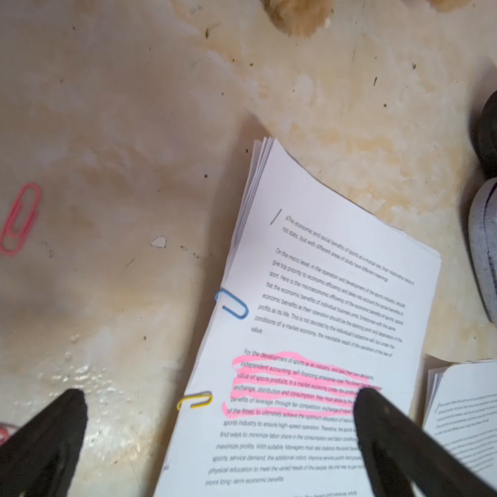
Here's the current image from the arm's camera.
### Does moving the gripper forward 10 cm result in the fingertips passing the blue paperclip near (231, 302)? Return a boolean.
true

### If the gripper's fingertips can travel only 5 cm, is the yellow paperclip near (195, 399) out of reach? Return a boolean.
true

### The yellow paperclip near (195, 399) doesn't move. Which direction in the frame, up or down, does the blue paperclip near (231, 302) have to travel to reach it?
down

